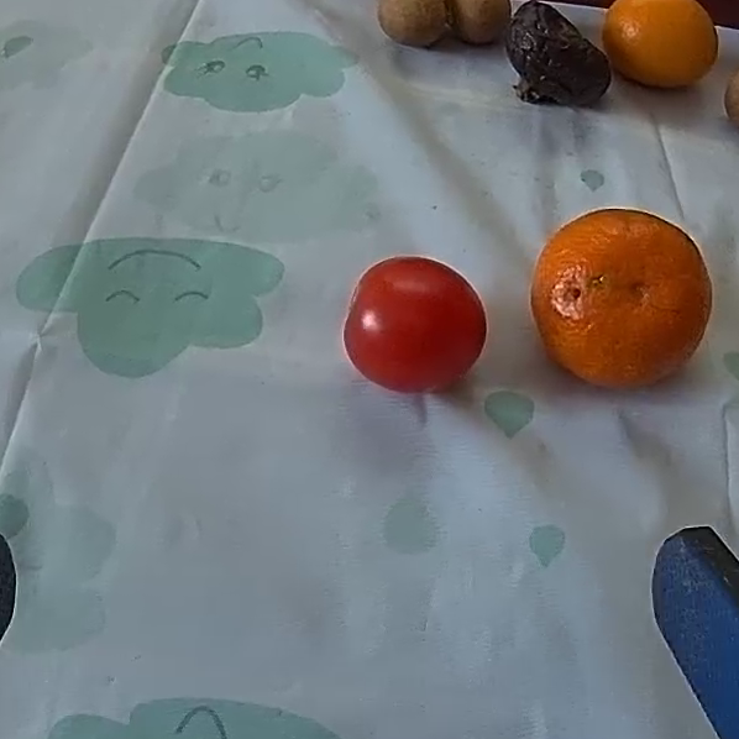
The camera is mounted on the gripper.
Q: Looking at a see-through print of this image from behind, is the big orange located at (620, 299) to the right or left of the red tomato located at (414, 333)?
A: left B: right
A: A
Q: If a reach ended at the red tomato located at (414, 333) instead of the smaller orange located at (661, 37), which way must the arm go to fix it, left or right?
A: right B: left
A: A
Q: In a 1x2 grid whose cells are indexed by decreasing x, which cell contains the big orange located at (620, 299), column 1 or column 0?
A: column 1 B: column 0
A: B
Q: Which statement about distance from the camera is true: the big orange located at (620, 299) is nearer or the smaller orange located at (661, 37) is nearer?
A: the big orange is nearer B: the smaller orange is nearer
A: A
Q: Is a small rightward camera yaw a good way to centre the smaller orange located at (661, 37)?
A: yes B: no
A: A
